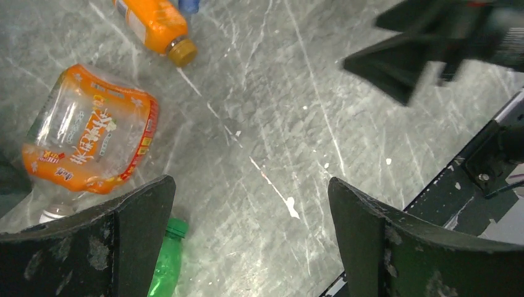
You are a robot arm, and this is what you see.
In a per-half count of items, which half's total, left or right, does the cap at pixel (182, 52) not add to?
right
Which side of the frame should the arm head for if it wants to touch the green bottle at pixel (166, 273): left or right?
left
To line up the gripper with the cap at pixel (182, 52), which way, left or right, should the gripper be moved in the camera's view?
left
